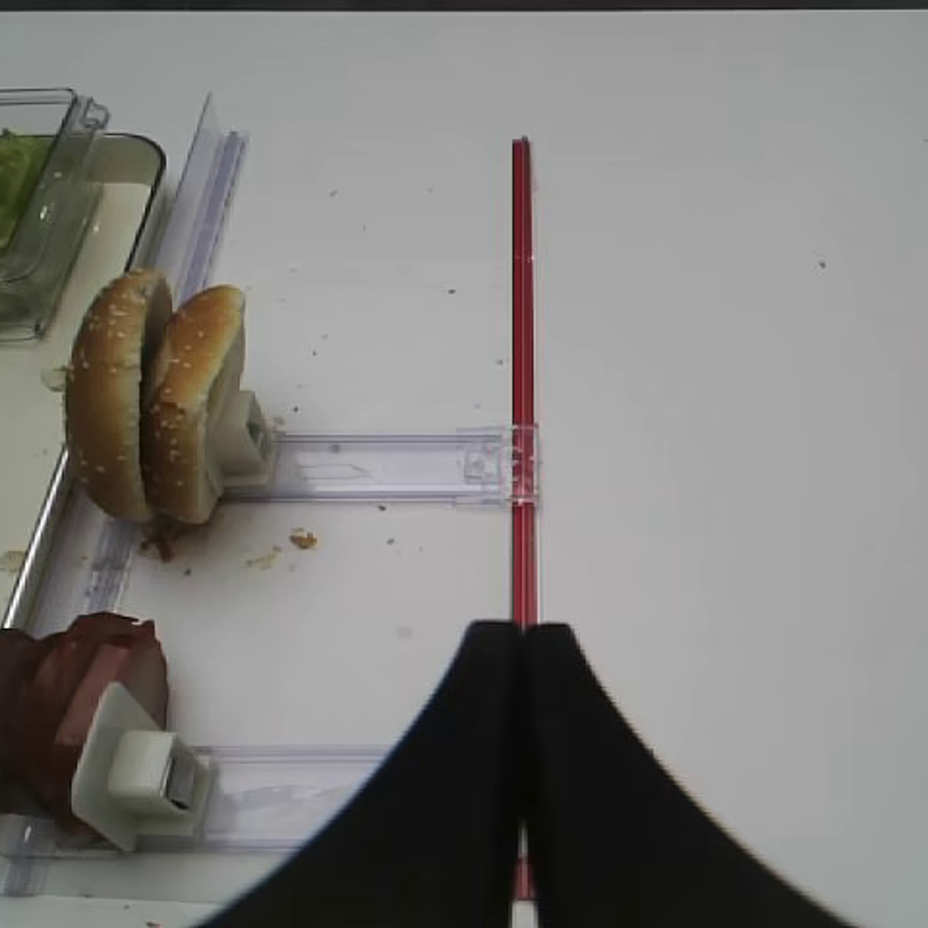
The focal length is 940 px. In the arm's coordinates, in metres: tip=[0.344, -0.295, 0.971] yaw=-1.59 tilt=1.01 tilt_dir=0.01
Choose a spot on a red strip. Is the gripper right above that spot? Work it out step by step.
Red strip: at (524, 584)
Going straight down, the gripper lands at: (545, 921)
Error right in the picture: about -0.006 m
Error up in the picture: about 0.115 m
Picture right, in the arm's axes = (cos(yaw), sin(yaw)) = (cos(-1.59), sin(-1.59)) = (-0.019, -1.000)
Picture up, in the arm's axes = (-sin(yaw), cos(yaw)) = (1.000, -0.019)
Move = error right * picture right + error up * picture up = -0.006 * (-0.019, -1.000) + 0.115 * (1.000, -0.019) = (0.115, 0.004) m
New position = tip + move = (0.344, -0.295) + (0.115, 0.004) = (0.459, -0.291) m
Distance to move = sqrt(0.115^2 + 0.004^2) = 0.115 m
Lined up (within 0.02 m)? 0.115 >= 0.02, so no
